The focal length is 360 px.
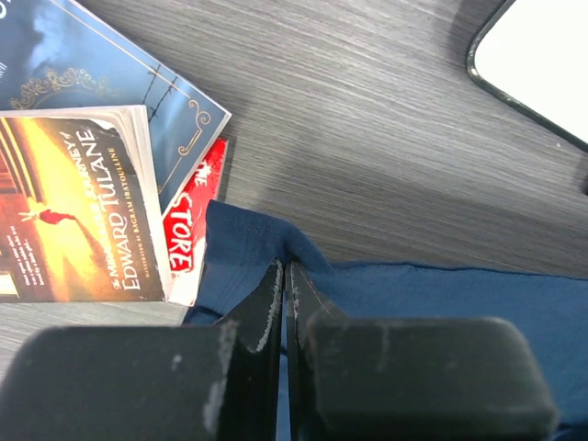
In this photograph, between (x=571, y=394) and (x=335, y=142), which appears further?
(x=571, y=394)

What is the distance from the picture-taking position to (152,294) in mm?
239

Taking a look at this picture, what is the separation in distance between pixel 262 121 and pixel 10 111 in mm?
148

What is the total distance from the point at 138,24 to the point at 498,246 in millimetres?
319

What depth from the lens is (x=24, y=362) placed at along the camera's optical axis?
3.1cm

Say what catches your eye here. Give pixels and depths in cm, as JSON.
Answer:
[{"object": "red cover", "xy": [188, 234], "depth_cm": 26.2}, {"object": "orange-yellow paperback", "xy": [73, 202], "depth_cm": 21.2}, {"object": "grey wood-grain table", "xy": [349, 119], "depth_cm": 26.1}]

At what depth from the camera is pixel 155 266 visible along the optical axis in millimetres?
231

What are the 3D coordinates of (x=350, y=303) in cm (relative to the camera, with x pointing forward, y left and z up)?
(29.8, -4.6, -6.7)

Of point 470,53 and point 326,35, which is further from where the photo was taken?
point 326,35

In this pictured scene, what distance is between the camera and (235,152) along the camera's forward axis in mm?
264

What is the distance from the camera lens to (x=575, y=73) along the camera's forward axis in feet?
0.711

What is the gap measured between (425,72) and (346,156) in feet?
0.264

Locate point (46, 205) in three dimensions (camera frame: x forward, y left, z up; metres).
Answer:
(0.212, 0.147, 0.010)

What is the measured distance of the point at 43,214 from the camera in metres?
0.214

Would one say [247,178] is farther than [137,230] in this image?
Yes

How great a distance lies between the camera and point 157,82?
0.700 feet

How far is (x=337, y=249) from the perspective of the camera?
0.292m

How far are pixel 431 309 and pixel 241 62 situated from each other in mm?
247
